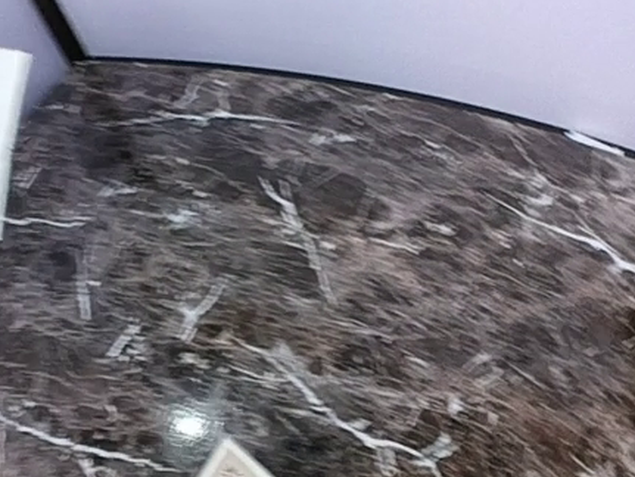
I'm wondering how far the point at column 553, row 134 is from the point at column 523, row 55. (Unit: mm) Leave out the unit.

91

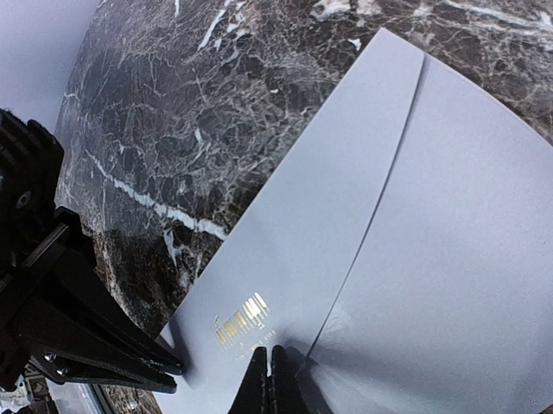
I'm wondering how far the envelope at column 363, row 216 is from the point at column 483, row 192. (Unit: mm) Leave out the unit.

35

